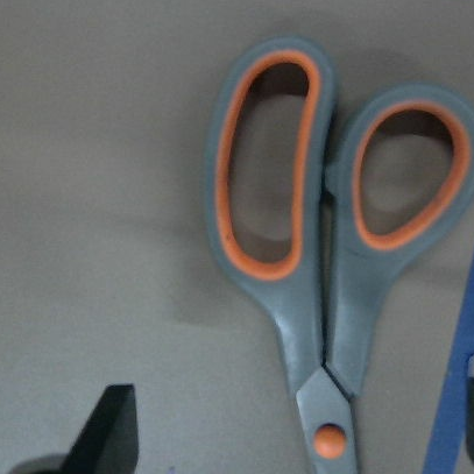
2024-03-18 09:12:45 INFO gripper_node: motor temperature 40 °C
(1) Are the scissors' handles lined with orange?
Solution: Yes, they are.
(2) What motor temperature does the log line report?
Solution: 40 °C
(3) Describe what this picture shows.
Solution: A pair of scissors with grey and orange handles lies on a plain greyish surface, with a blue strip at the right edge and dark gripper parts at the lower edges.
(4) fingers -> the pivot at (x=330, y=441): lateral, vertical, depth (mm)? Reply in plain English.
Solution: 11 millimetres right, 19 millimetres down and 5 millimetres forward to reach the pivot at (x=330, y=441).
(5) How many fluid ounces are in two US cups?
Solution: Two US cups hold 16 US fluid ounces.
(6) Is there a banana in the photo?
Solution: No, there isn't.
